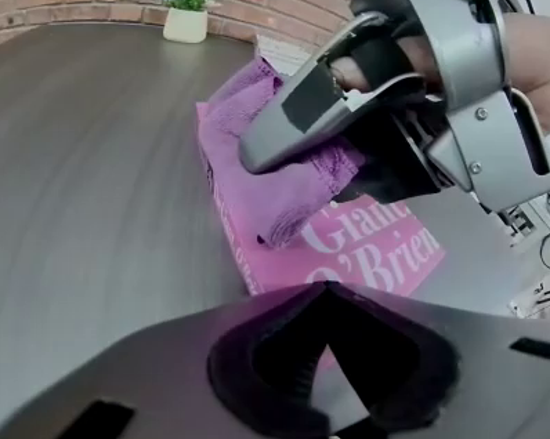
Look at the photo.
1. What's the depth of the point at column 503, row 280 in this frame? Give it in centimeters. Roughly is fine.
19 cm.
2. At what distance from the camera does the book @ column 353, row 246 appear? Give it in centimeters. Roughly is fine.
14 cm.
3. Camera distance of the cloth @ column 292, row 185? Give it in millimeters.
129 mm.
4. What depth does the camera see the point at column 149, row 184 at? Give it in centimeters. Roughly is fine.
16 cm.
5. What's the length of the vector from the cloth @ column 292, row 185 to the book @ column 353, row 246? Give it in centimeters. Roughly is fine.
6 cm.
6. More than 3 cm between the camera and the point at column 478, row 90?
Yes.
